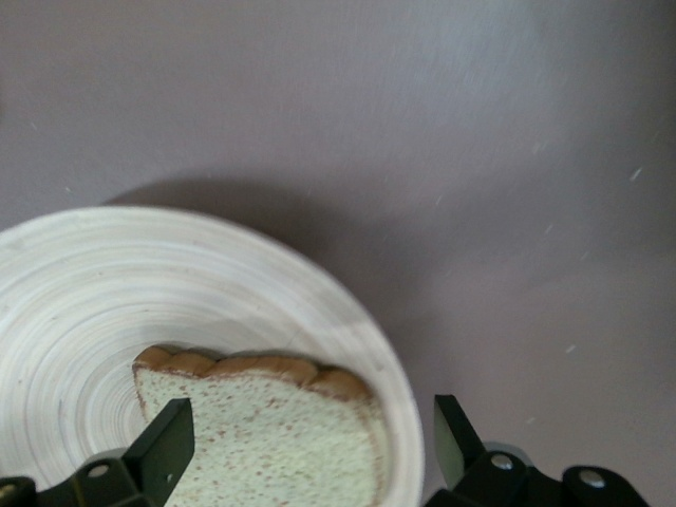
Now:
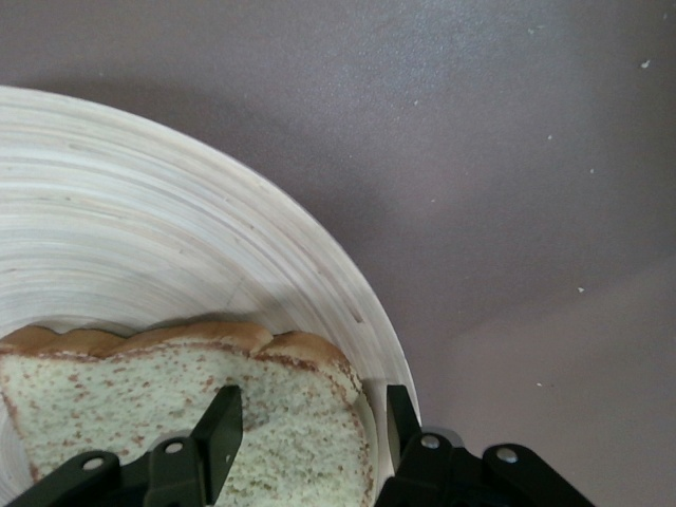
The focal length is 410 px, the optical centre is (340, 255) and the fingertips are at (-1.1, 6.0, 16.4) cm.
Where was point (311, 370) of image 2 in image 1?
[342, 402]
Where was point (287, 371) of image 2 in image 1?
[326, 400]
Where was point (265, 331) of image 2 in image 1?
[313, 367]
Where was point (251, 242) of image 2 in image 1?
[307, 308]
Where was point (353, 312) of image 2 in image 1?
[376, 362]
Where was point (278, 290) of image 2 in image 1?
[324, 340]
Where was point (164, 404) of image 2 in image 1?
[240, 412]
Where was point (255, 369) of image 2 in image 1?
[304, 396]
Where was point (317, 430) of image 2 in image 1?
[344, 443]
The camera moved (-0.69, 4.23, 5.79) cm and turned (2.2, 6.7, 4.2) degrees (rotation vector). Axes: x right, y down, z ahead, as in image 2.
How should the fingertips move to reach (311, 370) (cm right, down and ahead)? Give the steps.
Match in image 1: (342, 402)
Lens distortion: small
Without the rotation = (342, 402) rotated by (-2.2, -6.7, -4.2) degrees = (305, 422)
Disparity in y = 422 - 370 = 52 px
Pixels from centre = 422 - 255 = 167 px
Depth = (focal length · move down - pixels from centre · move ahead) / disparity = (410 · 4.23 - 167 · 5.79) / 52 = (1734.3 - 966.93) / 52 = 767.37 / 52 = 14.8 cm
Right of the camera = (x - centre x) · depth / focal length = (311 - 340) · 14.8 / 410 = -1.0 cm
Down from the camera = (y - centre y) · depth / focal length = (370 - 255) · 14.8 / 410 = 4.2 cm
From the fingertips = (right, down, depth) - fingertips = (-1.0, 4.2, 14.8) - (-1.1, 6.0, 16.4) = (0.1, -1.8, -1.6) cm
Would closing now pinch that exact spot? no
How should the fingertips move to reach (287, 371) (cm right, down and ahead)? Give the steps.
Match in image 1: (326, 400)
Lens distortion: small
Without the rotation = (326, 400) rotated by (-2.2, -6.7, -4.2) degrees = (289, 422)
Disparity in y = 422 - 371 = 51 px
Pixels from centre = 422 - 255 = 167 px
Depth = (focal length · move down - pixels from centre · move ahead) / disparity = (410 · 4.23 - 167 · 5.79) / 51 = (1734.3 - 966.93) / 51 = 767.37 / 51 = 15.0 cm
Right of the camera = (x - centre x) · depth / focal length = (287 - 340) · 15.0 / 410 = -1.9 cm
Down from the camera = (y - centre y) · depth / focal length = (371 - 255) · 15.0 / 410 = 4.2 cm
From the fingertips = (right, down, depth) - fingertips = (-1.9, 4.2, 15.0) - (-1.1, 6.0, 16.4) = (-0.8, -1.8, -1.4) cm
Would closing now pinch that exact spot? no
